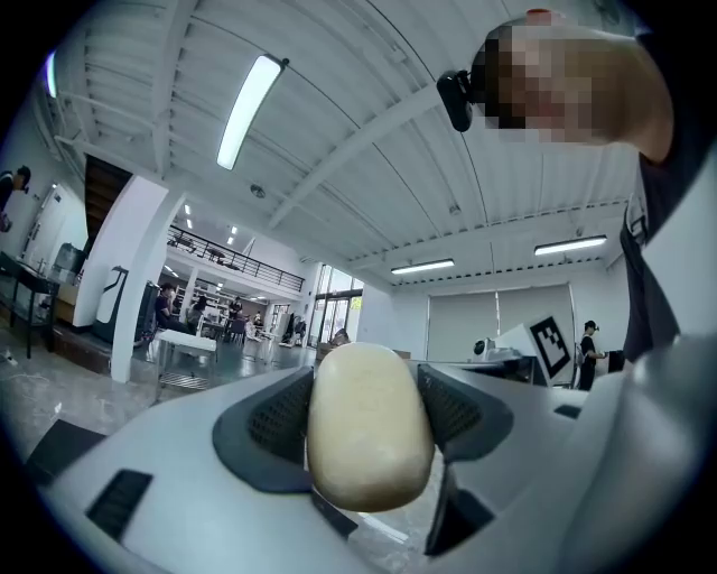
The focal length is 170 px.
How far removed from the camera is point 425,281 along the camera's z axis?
176.78 inches

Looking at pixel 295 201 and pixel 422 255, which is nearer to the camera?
pixel 295 201

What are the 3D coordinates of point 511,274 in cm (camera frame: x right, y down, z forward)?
(338.9, -24.9, 306.5)

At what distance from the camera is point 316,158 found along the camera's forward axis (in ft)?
4.852

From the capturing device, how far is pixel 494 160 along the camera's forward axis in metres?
1.129

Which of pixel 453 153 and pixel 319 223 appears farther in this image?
pixel 319 223

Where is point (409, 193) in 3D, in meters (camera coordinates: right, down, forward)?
(0.565, -1.070, 1.787)

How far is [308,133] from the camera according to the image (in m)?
1.212

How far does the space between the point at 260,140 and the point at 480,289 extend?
4.723 meters

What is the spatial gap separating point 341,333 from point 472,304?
4.150 metres

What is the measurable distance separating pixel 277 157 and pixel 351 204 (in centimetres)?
106.2

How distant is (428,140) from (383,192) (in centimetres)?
77.6

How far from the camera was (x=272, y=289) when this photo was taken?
22.751ft

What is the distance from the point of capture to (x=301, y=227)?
273.0cm

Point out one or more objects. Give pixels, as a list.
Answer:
- soap (369, 424)

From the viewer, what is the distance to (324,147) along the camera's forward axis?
135.1cm

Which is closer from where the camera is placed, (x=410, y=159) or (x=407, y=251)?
(x=410, y=159)

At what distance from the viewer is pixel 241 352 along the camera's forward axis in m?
3.621
